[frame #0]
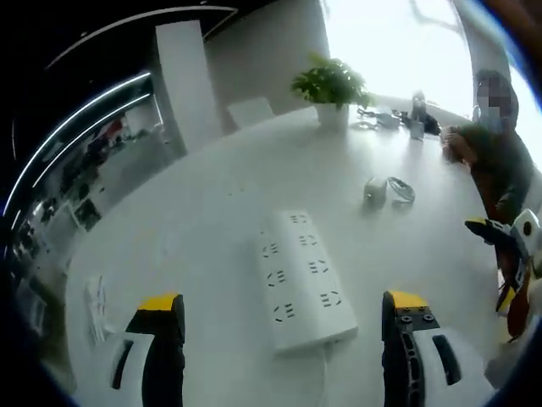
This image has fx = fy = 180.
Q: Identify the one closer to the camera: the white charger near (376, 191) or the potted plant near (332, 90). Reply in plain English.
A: Between the white charger near (376, 191) and the potted plant near (332, 90), the one more in the foreground is the white charger.
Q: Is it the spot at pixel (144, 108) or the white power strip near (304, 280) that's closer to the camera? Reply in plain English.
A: In the depth comparison of the spot at pixel (144, 108) and the white power strip near (304, 280), the closer one is the white power strip near (304, 280).
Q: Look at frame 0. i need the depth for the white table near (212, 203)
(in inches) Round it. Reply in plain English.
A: The white table near (212, 203) has a depth from the camera of 15 inches.
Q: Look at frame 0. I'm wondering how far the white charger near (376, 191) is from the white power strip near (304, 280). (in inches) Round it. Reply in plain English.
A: The vector from the white power strip near (304, 280) to the white charger near (376, 191) has a length of 9 inches.
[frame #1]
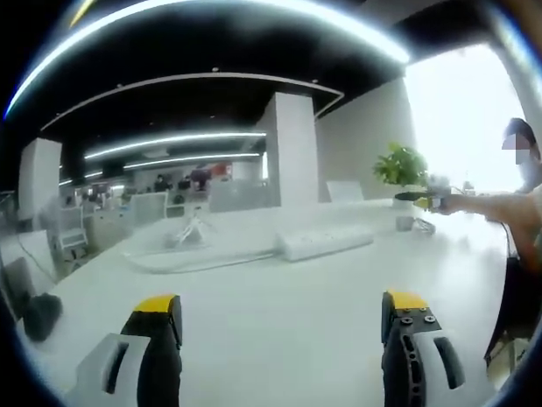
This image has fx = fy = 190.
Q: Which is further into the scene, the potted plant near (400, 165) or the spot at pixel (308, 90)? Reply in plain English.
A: Of the potted plant near (400, 165) and the spot at pixel (308, 90), the one with the larger depth is the spot at pixel (308, 90).
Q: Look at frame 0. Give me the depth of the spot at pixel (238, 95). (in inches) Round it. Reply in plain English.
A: The estimated depth of the spot at pixel (238, 95) from the camera is 87 inches.
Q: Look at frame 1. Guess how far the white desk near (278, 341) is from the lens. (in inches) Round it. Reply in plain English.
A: The distance from the camera to the white desk near (278, 341) comes out to 5 inches.
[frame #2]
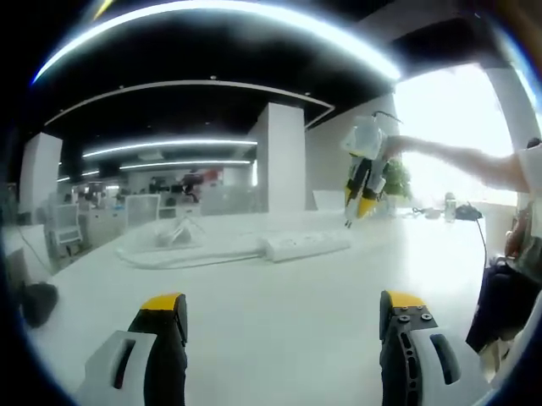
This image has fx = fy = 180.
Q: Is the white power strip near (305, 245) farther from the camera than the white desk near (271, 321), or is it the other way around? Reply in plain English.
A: In terms of distance to the camera, between the white power strip near (305, 245) and the white desk near (271, 321) the larger belongs to the white power strip.
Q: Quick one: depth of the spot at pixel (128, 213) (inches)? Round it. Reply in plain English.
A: The spot at pixel (128, 213) lies at roughly 56 inches from the camera.
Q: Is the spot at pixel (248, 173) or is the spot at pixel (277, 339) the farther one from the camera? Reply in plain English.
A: Of the spot at pixel (248, 173) and the spot at pixel (277, 339), the one sitting further away is the spot at pixel (248, 173).
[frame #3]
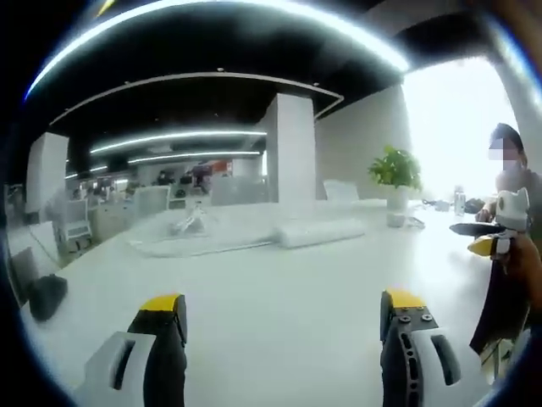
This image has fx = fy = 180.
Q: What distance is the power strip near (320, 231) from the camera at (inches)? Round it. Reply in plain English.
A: Seen from the camera, the power strip near (320, 231) lies at a depth of 13 inches.
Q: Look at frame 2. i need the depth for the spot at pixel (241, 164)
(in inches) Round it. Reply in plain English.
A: From where the picture was taken, the spot at pixel (241, 164) is about 170 inches away.
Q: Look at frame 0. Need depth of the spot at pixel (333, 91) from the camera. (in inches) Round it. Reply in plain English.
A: The spot at pixel (333, 91) has a depth from the camera of 23 inches.
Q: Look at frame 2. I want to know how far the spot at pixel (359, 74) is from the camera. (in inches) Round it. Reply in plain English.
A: The camera depth at the spot at pixel (359, 74) is 72 inches.
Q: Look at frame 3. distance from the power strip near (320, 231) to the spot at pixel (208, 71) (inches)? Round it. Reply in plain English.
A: The power strip near (320, 231) and the spot at pixel (208, 71) sit about 123 inches from each other.
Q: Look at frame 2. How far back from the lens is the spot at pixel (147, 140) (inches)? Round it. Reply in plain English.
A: The spot at pixel (147, 140) appears at a camera distance of 130 inches.
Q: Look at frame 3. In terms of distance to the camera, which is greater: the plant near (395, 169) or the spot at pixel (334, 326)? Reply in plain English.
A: Measured from the camera, the farther of the plant near (395, 169) and the spot at pixel (334, 326) is the plant near (395, 169).
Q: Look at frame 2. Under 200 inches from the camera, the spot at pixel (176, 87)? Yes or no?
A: Yes
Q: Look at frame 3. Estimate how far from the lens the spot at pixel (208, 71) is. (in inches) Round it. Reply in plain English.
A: The depth of the spot at pixel (208, 71) is 81 inches.
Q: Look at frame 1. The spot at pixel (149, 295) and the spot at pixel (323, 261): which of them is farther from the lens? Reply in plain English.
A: Ranking the spot at pixel (149, 295) and the spot at pixel (323, 261) by depth, the farther comes out as the spot at pixel (323, 261).
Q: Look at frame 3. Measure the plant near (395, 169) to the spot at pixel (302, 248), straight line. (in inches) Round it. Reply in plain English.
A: Measured point to point, the plant near (395, 169) and the spot at pixel (302, 248) are 33 inches apart.
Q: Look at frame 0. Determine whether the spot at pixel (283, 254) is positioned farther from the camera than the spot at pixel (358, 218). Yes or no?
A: No
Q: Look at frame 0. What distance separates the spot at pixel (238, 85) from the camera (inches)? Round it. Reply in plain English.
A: From where the picture was taken, the spot at pixel (238, 85) is about 84 inches away.
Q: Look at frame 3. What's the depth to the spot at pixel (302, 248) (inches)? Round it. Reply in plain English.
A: The estimated depth of the spot at pixel (302, 248) from the camera is 12 inches.
